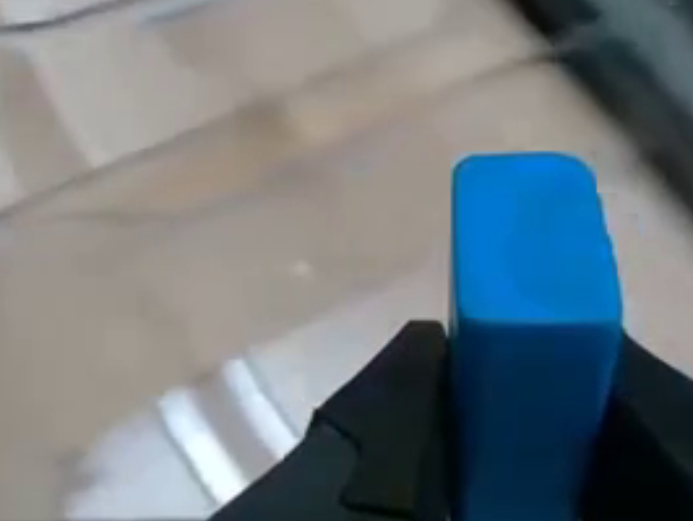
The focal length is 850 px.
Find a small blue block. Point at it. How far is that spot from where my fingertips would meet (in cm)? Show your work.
Where the fingertips would meet: pixel (516, 351), depth ≈ 10.9 cm
Small blue block: pixel (537, 285), depth ≈ 7.8 cm
Ahead = object depth - fingertip depth = 7.8 - 10.9 = -3.1 cm
Right of the fingertips ≈ -0.1 cm
Down from the fingertips ≈ -1.1 cm
Total distance = √(ahead² + right² + down²) = √((-3.1)² + (-0.1)² + (-1.1)²) = 3.3 cm
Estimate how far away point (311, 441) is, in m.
0.071
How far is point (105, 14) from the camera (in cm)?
31.1
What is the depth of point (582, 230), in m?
0.083
